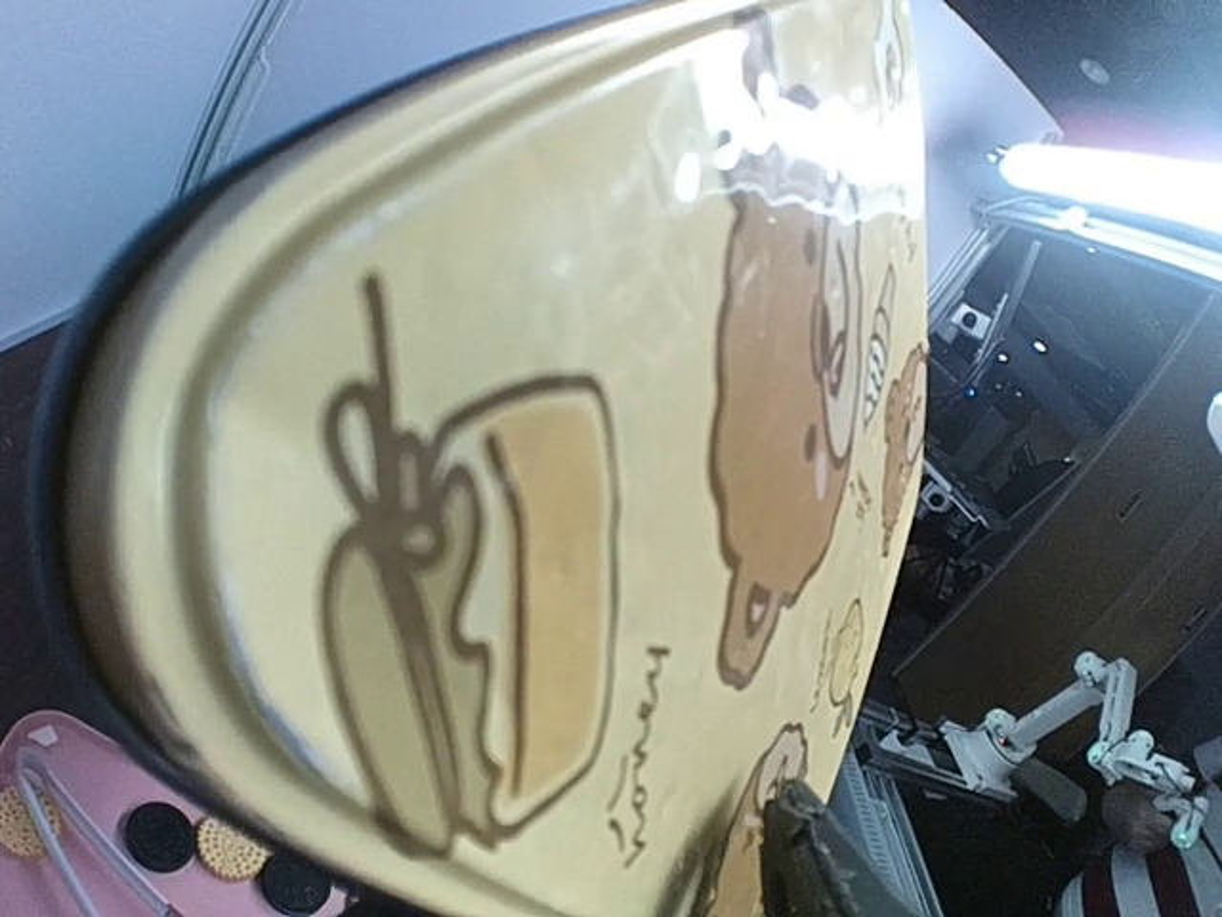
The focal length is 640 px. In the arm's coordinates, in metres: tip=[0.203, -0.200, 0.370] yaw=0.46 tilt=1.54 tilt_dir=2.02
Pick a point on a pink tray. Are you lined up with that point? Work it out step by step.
Pink tray: pixel (107, 801)
Where the gripper would land if lowered straight down: (634, 812)
Gap right in the image ≈ -0.171 m
Gap up in the image ≈ 0.097 m
Image right, in the arm's axes = (cos(yaw), sin(yaw)) = (cos(0.46), sin(0.46)) = (0.896, 0.444)
Image up, in the arm's axes = (-sin(yaw), cos(yaw)) = (-0.444, 0.896)
Move = gap right × image right + gap up × image up = -0.171 × (0.896, 0.444) + 0.097 × (-0.444, 0.896) = (-0.196, 0.011) m
Goal = tip + move = (0.203, -0.200) + (-0.196, 0.011) = (0.007, -0.189) m
Distance to move = √((-0.196)² + 0.011²) = 0.196 m
Lined up (within 0.02 m)? 0.196 ≥ 0.02, so no
